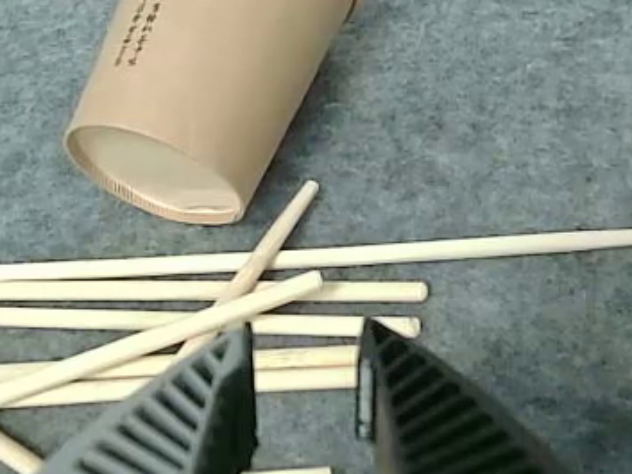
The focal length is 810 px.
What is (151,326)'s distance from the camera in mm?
216

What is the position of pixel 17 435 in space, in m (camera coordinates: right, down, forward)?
(-0.076, 0.050, 0.210)

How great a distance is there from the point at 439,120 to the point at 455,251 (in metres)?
0.05

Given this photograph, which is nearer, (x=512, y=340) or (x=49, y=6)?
(x=512, y=340)

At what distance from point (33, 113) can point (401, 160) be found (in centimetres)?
12.4

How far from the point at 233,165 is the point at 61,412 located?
3.03 inches

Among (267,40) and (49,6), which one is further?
(49,6)

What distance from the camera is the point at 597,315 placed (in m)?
0.20

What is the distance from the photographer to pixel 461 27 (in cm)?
26.3

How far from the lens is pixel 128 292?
0.22 meters

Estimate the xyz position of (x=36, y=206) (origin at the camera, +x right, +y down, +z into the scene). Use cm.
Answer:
(-8.5, -0.9, 25.0)

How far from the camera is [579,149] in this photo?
0.23 m

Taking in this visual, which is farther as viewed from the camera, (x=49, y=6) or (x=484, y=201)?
(x=49, y=6)

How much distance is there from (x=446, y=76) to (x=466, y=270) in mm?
71

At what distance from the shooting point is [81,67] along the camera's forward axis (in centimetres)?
27.9

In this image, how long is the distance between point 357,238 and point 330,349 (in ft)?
0.12

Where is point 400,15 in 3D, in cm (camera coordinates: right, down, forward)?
(2.8, -7.5, 26.9)

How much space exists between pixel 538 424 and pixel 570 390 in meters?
0.01

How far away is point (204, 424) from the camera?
3.96 inches

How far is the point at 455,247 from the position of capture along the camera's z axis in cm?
21.7

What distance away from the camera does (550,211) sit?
0.732 feet
